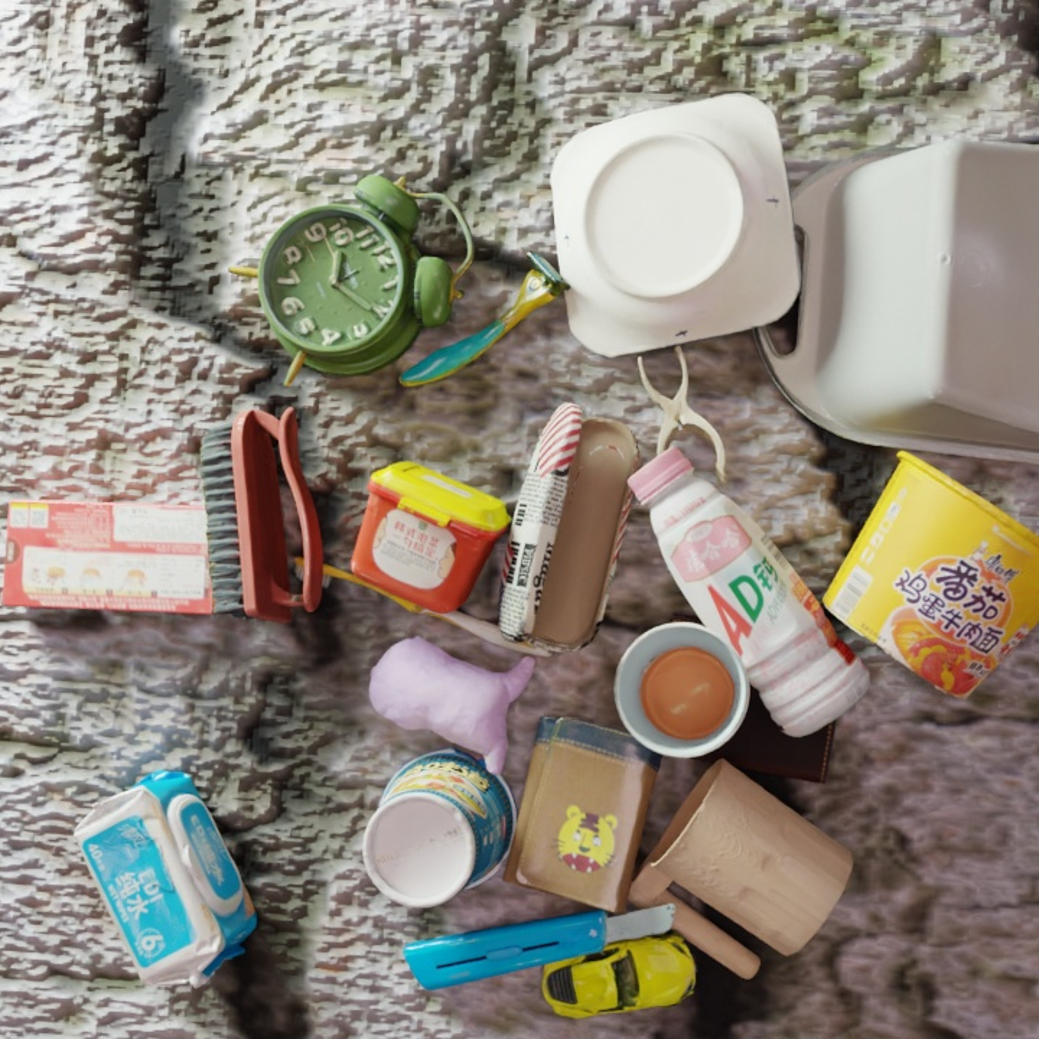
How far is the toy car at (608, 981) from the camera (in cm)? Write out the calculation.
Opposite edges: (541, 991), (695, 965)
Real span ≈ 10.4 cm
Span in the image = √((695 − 541)² + (991 − 965)²) = 156 px
Focal length ≈ 1320 px
Distance from the camera = focal length × real span ÷ span in the image = 1320 × 10.4 ÷ 156 = 88.0 cm
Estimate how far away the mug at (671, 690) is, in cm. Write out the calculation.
Opposite edges: (681, 621), (681, 758)
Real span ≈ 8.5 cm
Span in the image = 758 − 621 = 137 px
Distance from the camera = focal length × real span ÷ span in the image = 1320 × 8.5 ÷ 137 = 81.9 cm
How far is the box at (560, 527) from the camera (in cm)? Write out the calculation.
Opposite edges: (598, 417), (538, 648)
Real span ≈ 15.7 cm
Span in the image = √((598 − 538)² + (648 − 417)²) = 239 px
Distance from the camera = focal length × real span ÷ span in the image = 1320 × 15.7 ÷ 239 = 86.7 cm
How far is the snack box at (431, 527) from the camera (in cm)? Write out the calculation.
Opposite edges: (370, 476), (501, 535)
Real span ≈ 9.6 cm
Span in the image = √((501 − 370)² + (535 − 476)²) = 144 px
Distance from the camera = focal length × real span ÷ span in the image = 1320 × 9.6 ÷ 144 = 88.0 cm
